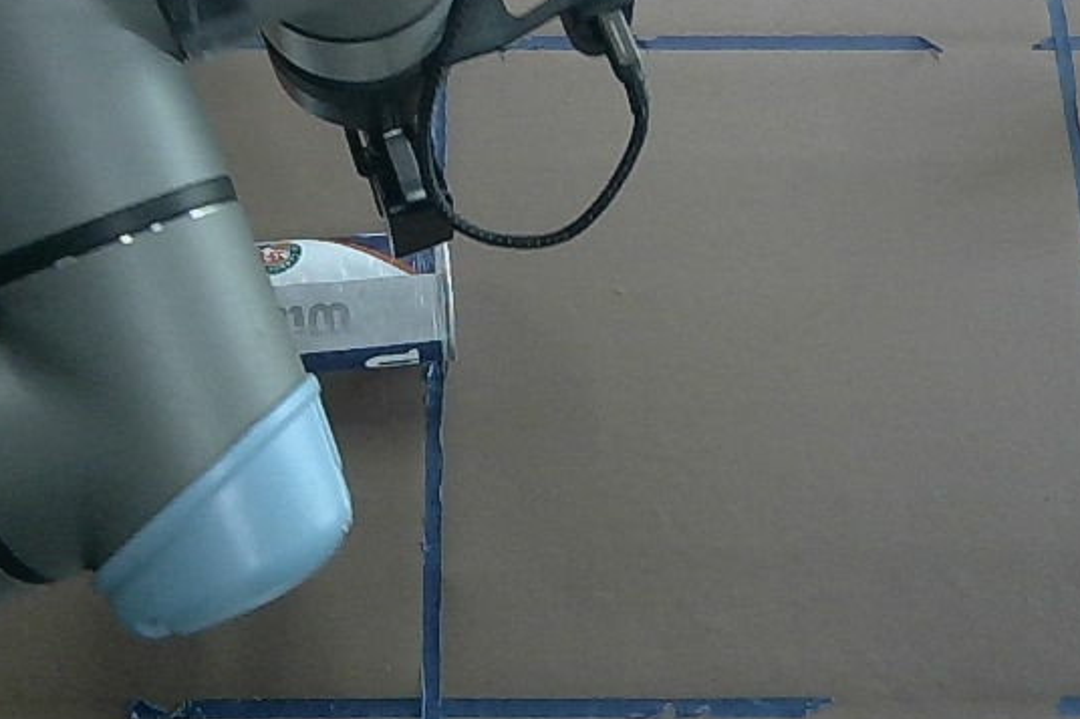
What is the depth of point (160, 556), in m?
0.372
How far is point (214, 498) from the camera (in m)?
0.370
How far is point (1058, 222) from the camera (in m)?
0.855
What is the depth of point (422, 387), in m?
0.817
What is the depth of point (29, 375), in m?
0.377
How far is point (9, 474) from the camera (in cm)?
37.4
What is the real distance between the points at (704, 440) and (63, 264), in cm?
51.8
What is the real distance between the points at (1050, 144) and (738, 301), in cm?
22.6
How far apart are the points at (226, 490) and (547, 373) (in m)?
0.464
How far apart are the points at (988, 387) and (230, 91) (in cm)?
49.2
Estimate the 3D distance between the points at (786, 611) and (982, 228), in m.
0.263
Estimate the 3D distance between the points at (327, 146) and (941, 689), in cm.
46.8
